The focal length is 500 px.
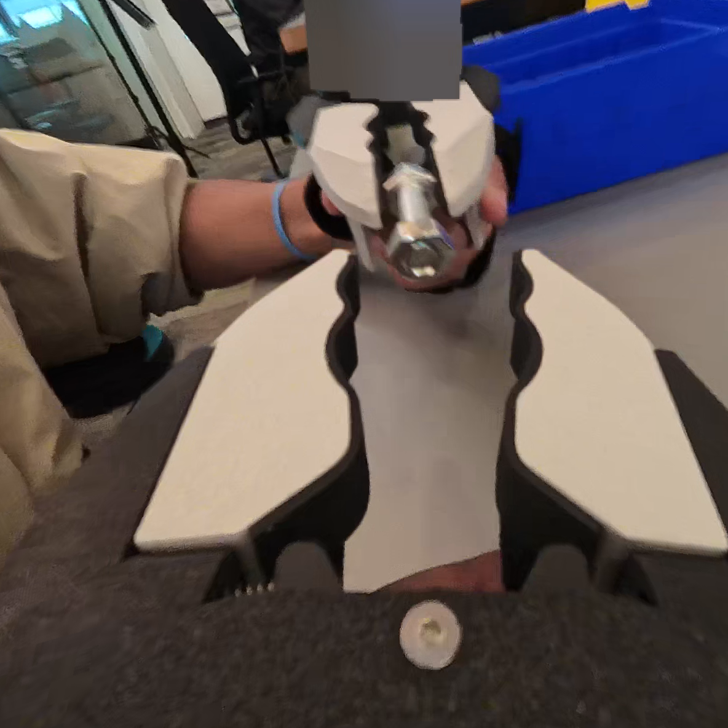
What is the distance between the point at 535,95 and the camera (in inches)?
12.13

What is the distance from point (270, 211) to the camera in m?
0.384

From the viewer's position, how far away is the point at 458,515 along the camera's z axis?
0.714 feet

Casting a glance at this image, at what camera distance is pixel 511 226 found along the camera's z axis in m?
0.374

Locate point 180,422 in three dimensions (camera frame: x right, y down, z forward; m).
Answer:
(-0.027, 0.008, 0.084)

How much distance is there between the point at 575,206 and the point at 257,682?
1.288ft

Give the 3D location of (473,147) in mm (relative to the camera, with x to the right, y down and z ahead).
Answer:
(38, -76, 158)

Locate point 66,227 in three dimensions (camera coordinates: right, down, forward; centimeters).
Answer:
(-21.7, -10.7, 39.7)

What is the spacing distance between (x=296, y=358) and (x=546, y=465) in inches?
1.85

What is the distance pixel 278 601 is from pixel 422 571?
163mm

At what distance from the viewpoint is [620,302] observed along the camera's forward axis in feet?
0.889

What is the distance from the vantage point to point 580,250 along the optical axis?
320mm

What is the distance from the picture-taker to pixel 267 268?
16.74 inches

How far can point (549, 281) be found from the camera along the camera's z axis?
10.4cm

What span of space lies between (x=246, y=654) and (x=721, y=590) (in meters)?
0.052

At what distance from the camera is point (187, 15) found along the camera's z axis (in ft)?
6.630
